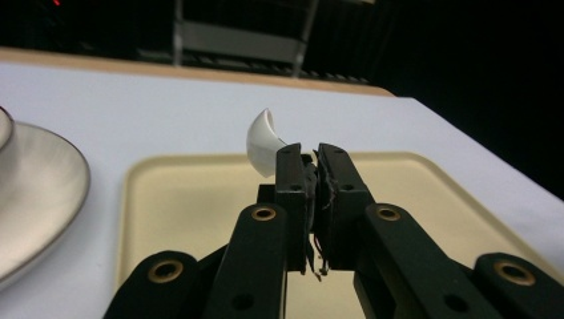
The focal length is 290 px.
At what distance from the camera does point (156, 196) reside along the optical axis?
250 mm

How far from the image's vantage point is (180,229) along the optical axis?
0.752ft

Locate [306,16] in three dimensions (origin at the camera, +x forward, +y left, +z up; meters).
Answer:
(1.836, -0.156, 0.915)

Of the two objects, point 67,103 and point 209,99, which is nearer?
point 67,103

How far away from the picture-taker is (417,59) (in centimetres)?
132.7

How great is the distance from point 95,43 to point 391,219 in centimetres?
206.0

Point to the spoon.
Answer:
(264, 141)

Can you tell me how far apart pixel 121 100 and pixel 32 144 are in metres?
0.147

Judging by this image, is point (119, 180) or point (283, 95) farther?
point (283, 95)

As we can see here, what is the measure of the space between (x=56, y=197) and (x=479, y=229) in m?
0.402

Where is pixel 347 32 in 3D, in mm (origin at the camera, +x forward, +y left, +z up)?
(2408, -549, 1066)

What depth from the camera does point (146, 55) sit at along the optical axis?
5.899 feet

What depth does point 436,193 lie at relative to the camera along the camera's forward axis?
1.175 ft

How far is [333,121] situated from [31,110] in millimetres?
380

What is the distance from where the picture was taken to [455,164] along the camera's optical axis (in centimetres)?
43.8

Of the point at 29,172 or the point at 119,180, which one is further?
the point at 119,180

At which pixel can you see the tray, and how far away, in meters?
(166, 200), 0.250 meters

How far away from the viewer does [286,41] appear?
1868 mm

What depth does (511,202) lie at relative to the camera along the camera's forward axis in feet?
1.264
